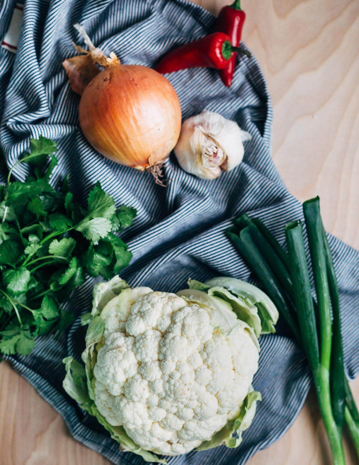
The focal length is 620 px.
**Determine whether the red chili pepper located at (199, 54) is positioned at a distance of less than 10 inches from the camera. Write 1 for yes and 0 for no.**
0

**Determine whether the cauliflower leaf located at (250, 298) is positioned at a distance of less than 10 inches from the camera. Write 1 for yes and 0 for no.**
0

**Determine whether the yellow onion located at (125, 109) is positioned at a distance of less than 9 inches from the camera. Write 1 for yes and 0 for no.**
0

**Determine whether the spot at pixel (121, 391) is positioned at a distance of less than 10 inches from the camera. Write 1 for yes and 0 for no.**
0

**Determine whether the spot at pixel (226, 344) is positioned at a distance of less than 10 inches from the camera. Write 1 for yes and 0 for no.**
0

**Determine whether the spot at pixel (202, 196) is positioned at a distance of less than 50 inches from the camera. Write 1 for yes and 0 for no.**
1

